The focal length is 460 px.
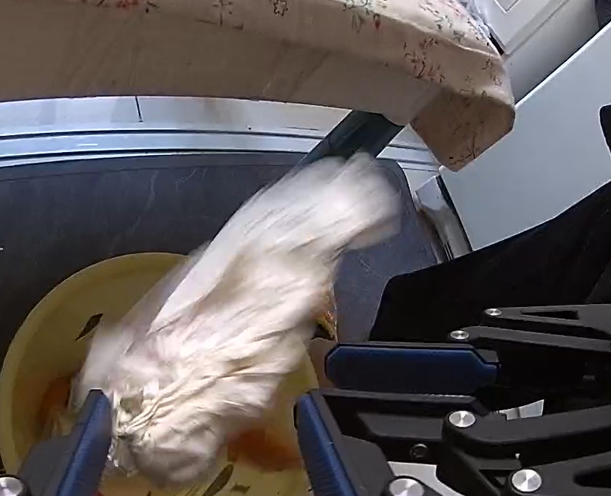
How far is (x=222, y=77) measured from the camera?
25.8cm

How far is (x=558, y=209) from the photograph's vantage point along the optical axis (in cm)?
62.7

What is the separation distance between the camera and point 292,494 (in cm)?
27.5

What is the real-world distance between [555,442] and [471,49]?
29.2cm

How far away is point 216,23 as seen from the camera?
19.3cm

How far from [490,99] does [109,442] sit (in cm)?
33.2

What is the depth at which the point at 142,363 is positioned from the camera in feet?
0.412

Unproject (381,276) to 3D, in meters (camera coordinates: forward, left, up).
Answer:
(0.756, -0.128, -0.045)

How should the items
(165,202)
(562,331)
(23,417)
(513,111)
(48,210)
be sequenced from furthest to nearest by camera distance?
(165,202)
(48,210)
(513,111)
(23,417)
(562,331)

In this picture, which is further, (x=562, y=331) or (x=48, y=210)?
(x=48, y=210)

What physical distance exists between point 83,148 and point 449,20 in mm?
505

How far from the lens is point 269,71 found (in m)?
0.268

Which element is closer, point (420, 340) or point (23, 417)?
point (23, 417)

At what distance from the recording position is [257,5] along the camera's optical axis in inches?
7.90

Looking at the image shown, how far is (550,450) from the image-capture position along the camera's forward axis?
0.302 ft

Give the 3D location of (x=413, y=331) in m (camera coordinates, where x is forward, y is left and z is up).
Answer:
(0.368, -0.091, -0.067)

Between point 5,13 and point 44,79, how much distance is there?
6.2cm
